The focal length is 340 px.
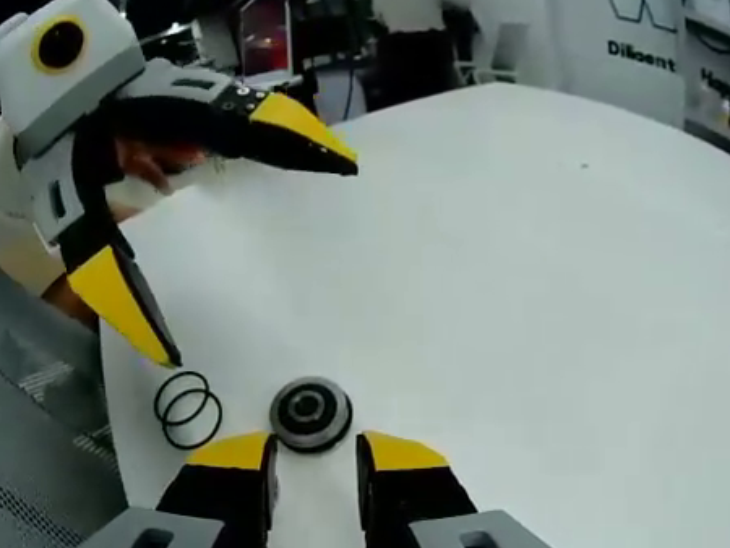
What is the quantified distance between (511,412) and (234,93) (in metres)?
0.214

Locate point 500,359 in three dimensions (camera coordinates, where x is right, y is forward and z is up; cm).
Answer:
(8.5, 19.7, -5.2)

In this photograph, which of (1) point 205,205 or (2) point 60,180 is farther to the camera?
(1) point 205,205

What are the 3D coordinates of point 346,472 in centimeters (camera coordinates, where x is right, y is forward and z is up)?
(-0.7, 15.4, -10.2)

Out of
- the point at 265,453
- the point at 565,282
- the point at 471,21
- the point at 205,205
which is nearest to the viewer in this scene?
the point at 265,453

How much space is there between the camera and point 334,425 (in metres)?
0.158

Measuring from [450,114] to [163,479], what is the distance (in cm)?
72.2

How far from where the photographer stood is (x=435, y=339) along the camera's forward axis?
217 mm

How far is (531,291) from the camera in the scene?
0.776 feet

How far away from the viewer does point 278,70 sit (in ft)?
2.026

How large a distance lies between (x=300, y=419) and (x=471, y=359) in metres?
0.107

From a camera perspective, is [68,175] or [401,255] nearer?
[68,175]

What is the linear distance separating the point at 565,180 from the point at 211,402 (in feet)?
1.428

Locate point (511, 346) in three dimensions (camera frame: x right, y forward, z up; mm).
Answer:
(95, 203, -46)

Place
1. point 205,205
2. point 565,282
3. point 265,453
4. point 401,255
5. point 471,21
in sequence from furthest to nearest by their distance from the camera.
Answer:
point 471,21 → point 205,205 → point 401,255 → point 565,282 → point 265,453

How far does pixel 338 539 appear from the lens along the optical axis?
12.6cm

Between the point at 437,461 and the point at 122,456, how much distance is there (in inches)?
7.93

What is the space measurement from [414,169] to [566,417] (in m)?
0.349

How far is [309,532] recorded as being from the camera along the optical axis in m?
0.129

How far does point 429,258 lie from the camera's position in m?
0.281

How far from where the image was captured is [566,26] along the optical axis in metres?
1.450

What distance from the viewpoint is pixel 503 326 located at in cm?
21.6

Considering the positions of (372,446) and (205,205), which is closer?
(372,446)
